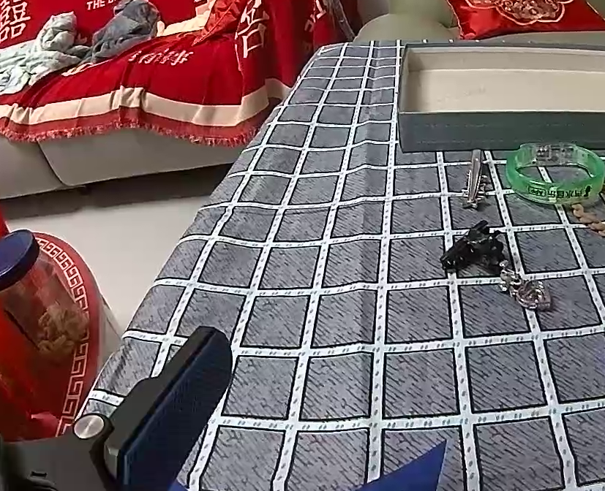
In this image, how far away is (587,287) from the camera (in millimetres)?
211

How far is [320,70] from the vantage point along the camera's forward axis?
0.546m

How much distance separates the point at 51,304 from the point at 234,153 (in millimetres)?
819

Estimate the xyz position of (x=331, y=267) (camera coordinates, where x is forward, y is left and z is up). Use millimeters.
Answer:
(273, -17, -13)

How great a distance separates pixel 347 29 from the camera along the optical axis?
0.991m

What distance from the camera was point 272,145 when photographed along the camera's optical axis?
0.400 meters

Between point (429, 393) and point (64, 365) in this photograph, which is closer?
point (429, 393)

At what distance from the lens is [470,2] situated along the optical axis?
965 mm

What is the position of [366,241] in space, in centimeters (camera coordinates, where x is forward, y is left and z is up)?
(28.1, -4.0, 0.2)

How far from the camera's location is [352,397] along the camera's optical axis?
7.86 inches

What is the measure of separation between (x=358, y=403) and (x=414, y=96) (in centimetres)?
34.0

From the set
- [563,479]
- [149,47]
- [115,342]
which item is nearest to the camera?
[563,479]

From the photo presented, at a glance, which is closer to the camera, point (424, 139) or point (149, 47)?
point (424, 139)

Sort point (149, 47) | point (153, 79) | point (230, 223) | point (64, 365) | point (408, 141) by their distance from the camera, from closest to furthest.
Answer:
point (230, 223) < point (408, 141) < point (64, 365) < point (153, 79) < point (149, 47)

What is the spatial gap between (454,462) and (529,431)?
1.37 inches

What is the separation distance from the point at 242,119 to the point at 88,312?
652 mm

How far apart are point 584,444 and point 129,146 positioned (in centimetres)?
132.0

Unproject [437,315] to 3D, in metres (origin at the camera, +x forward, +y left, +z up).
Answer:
(0.225, -0.069, -0.037)

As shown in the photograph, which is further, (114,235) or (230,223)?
(114,235)

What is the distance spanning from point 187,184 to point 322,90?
110.5 cm

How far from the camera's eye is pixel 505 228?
26.3 centimetres

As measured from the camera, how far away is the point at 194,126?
3.770 ft

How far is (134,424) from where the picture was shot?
3.06 inches
